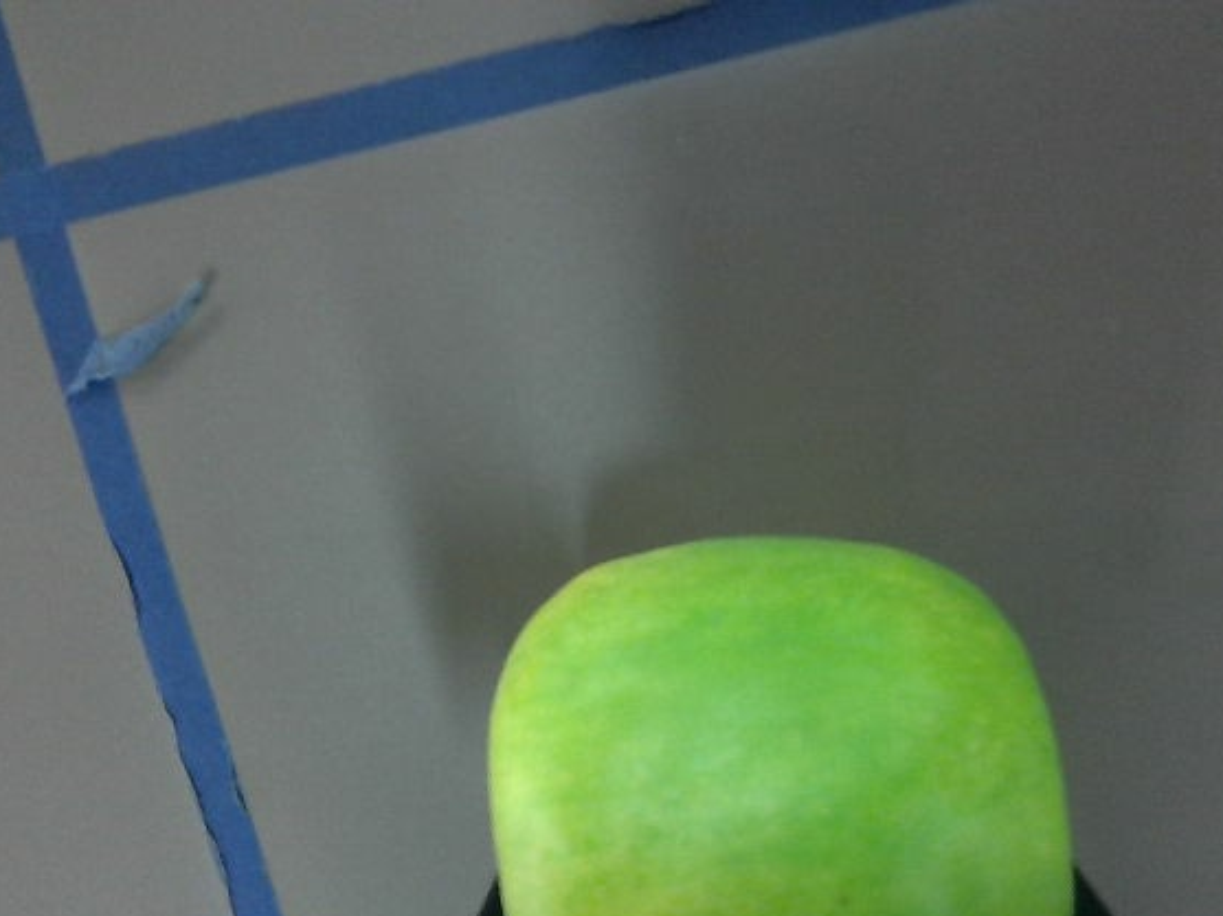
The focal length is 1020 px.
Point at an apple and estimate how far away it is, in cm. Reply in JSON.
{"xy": [778, 789], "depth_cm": 11.5}
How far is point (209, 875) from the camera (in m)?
0.196
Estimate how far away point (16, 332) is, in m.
0.172
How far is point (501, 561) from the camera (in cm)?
18.2
